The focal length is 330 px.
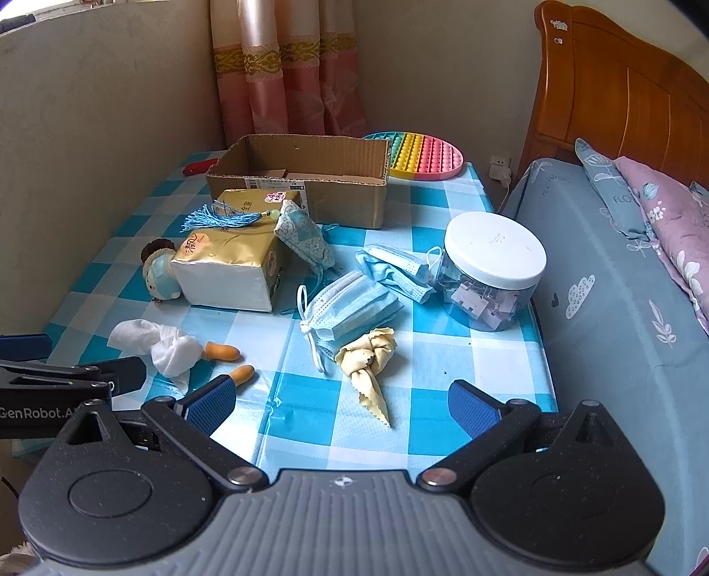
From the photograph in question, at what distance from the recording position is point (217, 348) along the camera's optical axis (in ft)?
0.877

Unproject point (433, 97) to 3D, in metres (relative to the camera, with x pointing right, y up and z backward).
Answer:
(0.334, 0.759, -1.011)

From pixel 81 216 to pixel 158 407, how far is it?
43.7cm

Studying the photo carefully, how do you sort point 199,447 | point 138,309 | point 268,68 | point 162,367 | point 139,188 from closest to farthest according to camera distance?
point 199,447, point 162,367, point 138,309, point 139,188, point 268,68

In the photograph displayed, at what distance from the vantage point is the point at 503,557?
3.4 centimetres

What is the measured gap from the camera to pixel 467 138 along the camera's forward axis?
43.41 inches

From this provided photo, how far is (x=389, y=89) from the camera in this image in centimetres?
101.3

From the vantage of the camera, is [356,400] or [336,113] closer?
[356,400]

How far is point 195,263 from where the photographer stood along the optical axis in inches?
10.70

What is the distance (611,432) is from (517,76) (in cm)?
131.4

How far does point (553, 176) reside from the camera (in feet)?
2.623

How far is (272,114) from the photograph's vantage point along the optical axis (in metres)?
0.592

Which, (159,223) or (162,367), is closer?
(162,367)

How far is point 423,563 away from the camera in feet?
0.117

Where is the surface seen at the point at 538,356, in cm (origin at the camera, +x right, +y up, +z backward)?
(18.5, -4.9, -27.1)

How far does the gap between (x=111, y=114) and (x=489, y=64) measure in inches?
46.02

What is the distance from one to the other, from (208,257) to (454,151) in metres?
0.500
